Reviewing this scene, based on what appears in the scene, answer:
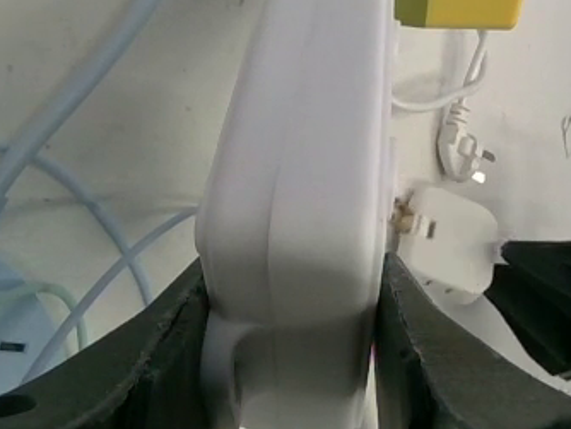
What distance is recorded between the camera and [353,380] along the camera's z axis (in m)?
0.122

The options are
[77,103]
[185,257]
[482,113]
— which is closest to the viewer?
[77,103]

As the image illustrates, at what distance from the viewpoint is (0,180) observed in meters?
0.213

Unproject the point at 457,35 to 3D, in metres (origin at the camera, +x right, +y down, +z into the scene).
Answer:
(0.123, -0.128, 0.460)

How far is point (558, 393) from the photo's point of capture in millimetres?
77

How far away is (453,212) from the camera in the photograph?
41.3 centimetres

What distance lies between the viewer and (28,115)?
0.719 feet

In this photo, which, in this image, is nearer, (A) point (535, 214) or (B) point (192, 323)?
(B) point (192, 323)

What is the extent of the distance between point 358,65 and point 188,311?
0.053 meters

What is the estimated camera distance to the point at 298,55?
0.407 ft

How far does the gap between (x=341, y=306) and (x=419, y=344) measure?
1.9 cm

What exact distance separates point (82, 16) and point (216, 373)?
0.526 feet

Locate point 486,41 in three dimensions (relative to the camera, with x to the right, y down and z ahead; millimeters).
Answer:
(155, -133, 496)

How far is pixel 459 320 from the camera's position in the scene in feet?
1.576

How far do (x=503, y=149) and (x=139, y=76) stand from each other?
0.368 m

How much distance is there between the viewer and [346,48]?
0.125 metres

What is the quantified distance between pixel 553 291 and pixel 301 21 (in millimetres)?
304

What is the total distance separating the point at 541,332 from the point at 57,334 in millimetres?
298

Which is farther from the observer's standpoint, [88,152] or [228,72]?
[228,72]

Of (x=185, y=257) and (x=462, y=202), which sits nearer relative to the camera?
(x=185, y=257)

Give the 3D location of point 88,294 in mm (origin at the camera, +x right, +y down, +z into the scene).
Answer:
(-68, 27, 240)

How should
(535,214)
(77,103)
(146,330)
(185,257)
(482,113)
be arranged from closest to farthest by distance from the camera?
(146,330) → (77,103) → (185,257) → (482,113) → (535,214)

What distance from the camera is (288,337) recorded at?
0.379ft
